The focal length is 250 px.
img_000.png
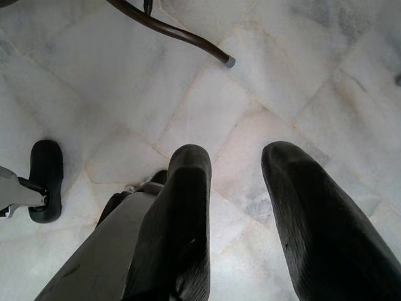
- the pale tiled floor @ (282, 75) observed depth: 646 mm
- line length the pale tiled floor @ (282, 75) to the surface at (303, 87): 62 mm
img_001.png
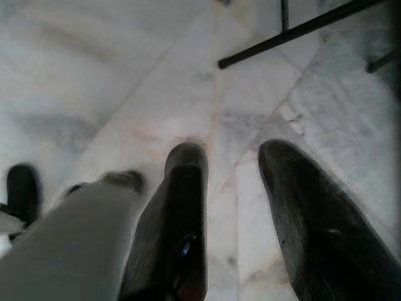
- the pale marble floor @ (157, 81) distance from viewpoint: 621 mm
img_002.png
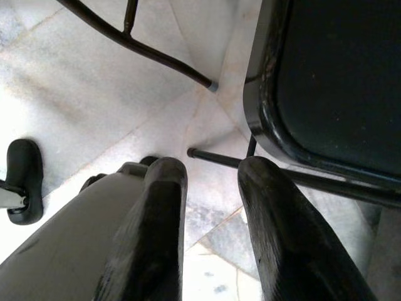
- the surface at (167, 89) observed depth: 601 mm
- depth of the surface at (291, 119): 219 mm
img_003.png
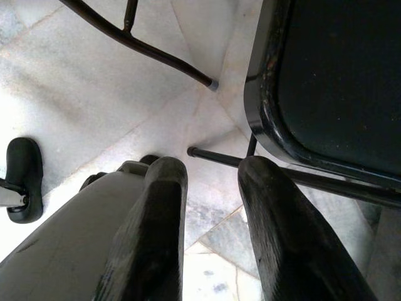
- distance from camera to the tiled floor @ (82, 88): 585 mm
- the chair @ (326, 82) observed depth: 210 mm
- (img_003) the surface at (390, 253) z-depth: 606 mm
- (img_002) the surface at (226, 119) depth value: 617 mm
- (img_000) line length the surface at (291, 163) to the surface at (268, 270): 659 mm
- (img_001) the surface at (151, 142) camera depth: 601 mm
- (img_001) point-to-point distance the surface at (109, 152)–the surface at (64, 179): 122 mm
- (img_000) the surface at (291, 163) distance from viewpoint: 78 mm
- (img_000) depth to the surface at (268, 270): 642 mm
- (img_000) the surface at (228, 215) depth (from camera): 638 mm
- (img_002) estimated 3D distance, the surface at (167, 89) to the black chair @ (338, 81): 440 mm
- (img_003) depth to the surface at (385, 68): 202 mm
